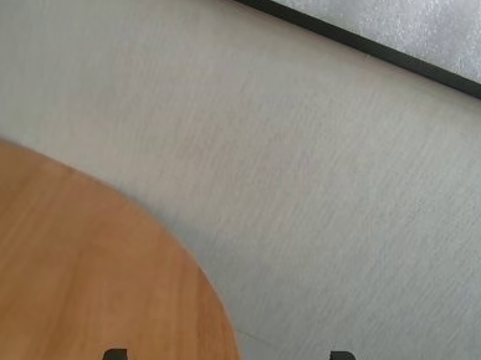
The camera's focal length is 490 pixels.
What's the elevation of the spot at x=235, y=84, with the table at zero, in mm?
approx. 163 millimeters
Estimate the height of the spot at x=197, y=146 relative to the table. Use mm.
approx. 85 millimeters
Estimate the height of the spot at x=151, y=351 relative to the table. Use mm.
approx. 0 millimeters
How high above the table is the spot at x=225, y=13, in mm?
approx. 223 millimeters
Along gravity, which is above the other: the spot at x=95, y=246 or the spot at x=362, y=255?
the spot at x=362, y=255
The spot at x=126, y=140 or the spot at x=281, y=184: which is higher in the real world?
the spot at x=281, y=184
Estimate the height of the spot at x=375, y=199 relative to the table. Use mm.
approx. 108 millimeters
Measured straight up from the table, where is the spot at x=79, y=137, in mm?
approx. 40 millimeters
